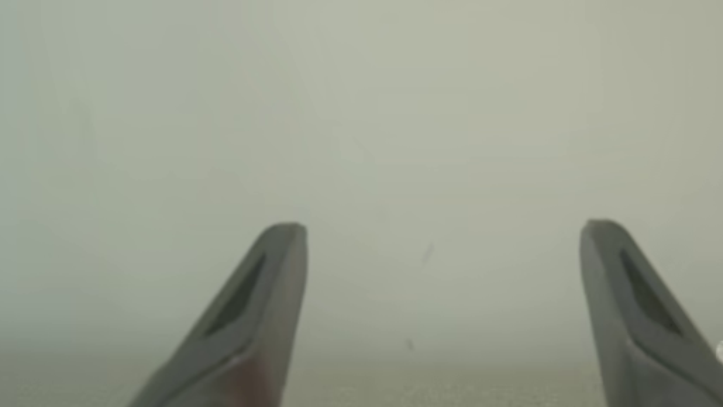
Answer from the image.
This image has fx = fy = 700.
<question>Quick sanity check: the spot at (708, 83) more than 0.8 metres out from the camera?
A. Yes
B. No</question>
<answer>B</answer>
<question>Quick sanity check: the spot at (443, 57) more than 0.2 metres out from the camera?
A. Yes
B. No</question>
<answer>A</answer>
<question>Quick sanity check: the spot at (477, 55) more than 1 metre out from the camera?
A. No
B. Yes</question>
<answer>A</answer>
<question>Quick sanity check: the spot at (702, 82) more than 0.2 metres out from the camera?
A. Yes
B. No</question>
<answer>A</answer>
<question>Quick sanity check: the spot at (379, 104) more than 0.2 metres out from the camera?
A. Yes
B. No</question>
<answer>A</answer>
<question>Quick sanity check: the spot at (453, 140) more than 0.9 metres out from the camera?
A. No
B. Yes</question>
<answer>A</answer>
